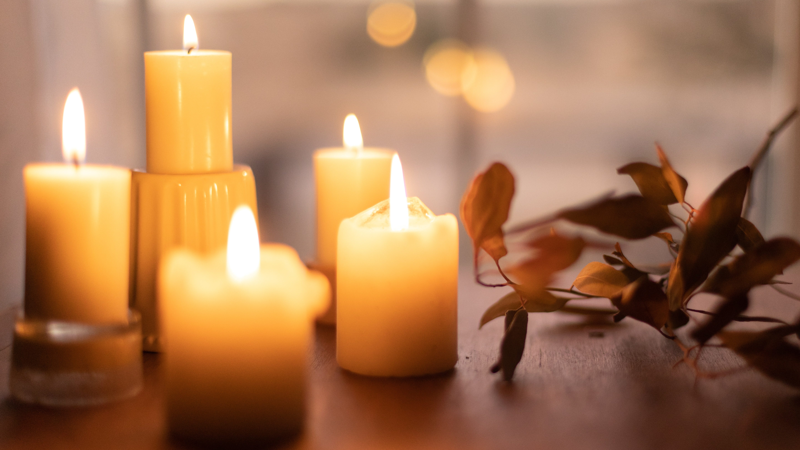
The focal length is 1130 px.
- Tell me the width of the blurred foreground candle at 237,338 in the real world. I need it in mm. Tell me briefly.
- About 73 mm, judging by the image.
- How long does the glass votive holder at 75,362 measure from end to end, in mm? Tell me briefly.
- It's 72 mm long.
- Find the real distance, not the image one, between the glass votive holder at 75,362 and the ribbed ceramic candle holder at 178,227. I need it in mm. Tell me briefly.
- The distance is about 122 mm.
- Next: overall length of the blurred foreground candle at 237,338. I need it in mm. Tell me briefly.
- Approximately 117 mm.
